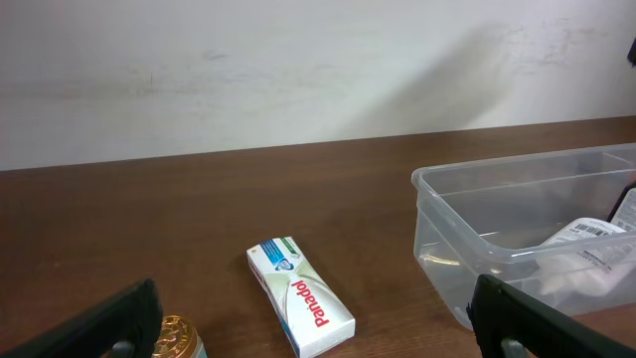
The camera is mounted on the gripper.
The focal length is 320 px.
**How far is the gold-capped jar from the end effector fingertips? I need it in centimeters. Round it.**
16 cm

